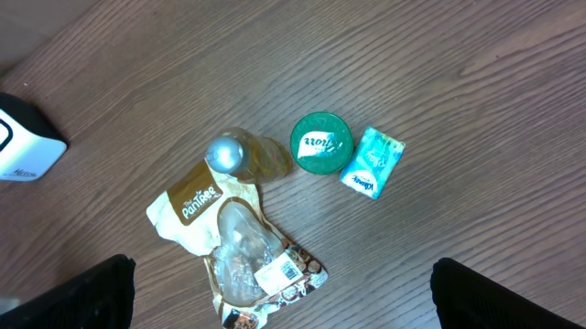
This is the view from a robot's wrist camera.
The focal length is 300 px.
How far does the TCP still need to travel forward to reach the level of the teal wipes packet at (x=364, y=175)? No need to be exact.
I'd say 24 centimeters.

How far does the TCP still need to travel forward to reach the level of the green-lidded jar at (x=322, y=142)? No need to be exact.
I'd say 21 centimeters.

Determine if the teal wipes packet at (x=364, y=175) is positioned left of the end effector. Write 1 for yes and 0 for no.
0

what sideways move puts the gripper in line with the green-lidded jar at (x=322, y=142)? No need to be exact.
It comes to 3 centimeters right.

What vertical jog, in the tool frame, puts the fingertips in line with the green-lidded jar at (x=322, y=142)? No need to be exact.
You'd move 3 centimeters down.

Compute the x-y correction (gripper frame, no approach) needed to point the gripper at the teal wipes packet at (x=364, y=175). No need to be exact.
You'd move 9 centimeters right and 9 centimeters down.

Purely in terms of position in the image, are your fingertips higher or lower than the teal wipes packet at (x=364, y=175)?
In the image, the fingertips appear lower than the teal wipes packet at (x=364, y=175).

